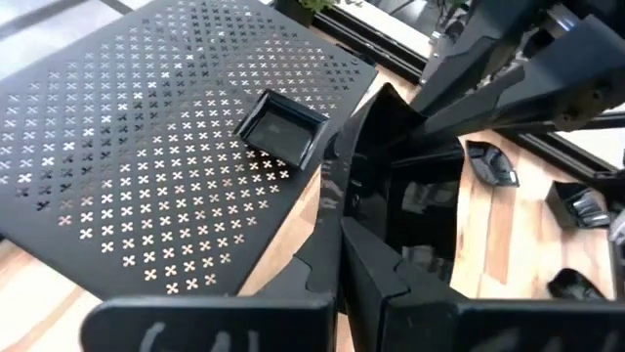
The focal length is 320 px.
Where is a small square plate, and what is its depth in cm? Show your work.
Pixel: (281, 127)
Endpoints: (250, 113), (313, 143)
Span in pixels = sqrt((313 - 250)**2 + (143 - 113)**2) = 70 px
Real span ~ 5.7 cm
Distance from the camera = focal length * real span / span in pixels = 320 * 5.7 / 70 = 26.1 cm
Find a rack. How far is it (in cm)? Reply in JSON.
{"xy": [146, 167], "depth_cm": 22.3}
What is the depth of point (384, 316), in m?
0.061
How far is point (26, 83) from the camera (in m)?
0.228
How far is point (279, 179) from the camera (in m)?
0.247
